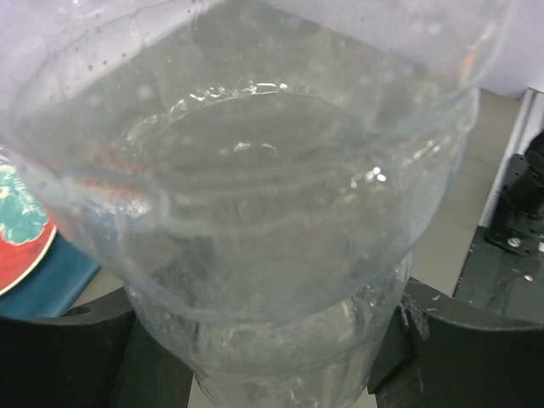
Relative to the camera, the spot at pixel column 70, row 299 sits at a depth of 397 millimeters.
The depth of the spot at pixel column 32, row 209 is 449 millimeters.
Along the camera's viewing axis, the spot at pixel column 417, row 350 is 74 millimeters out.
